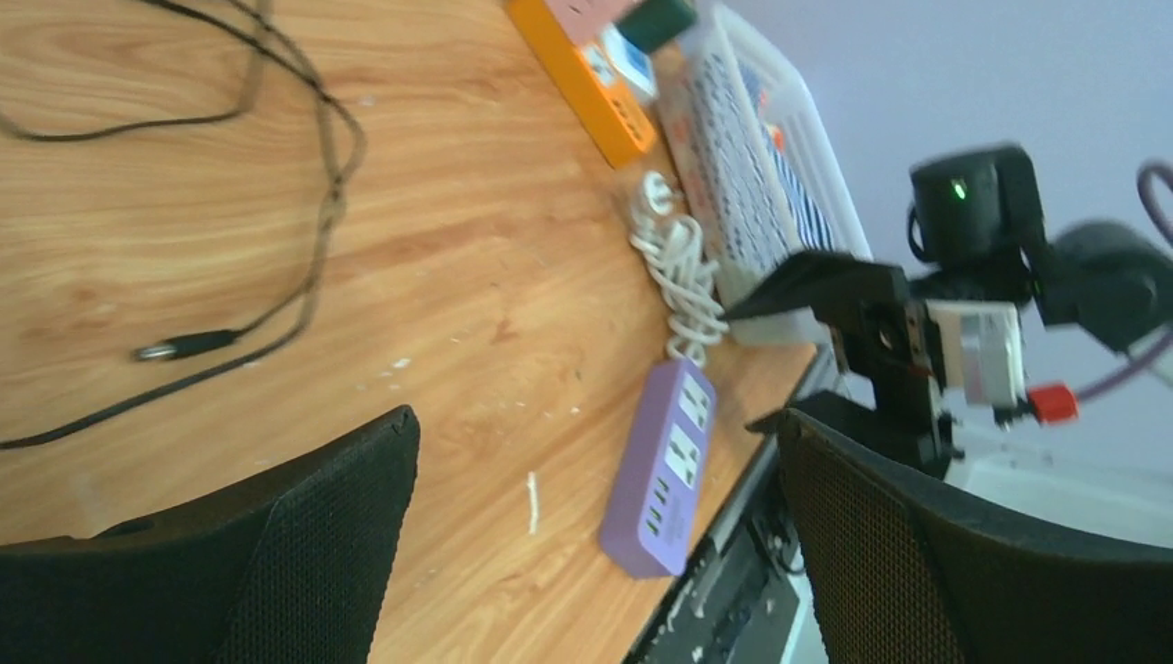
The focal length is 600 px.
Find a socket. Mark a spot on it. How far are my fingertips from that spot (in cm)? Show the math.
Where the fingertips would meet: at (594, 413), depth ≈ 14.9 cm
Socket: at (645, 531), depth ≈ 35.4 cm
Forward = object depth − fingertip depth = 35.4 − 14.9 = 20.5 cm
Right of the fingertips ≈ 2.9 cm
Down from the fingertips ≈ 9.6 cm
Distance = √(forward² + right² + down²) = √(20.5² + 2.9² + 9.6²) = 22.8 cm
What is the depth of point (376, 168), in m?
0.32
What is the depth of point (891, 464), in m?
0.10
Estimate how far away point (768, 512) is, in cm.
52.8
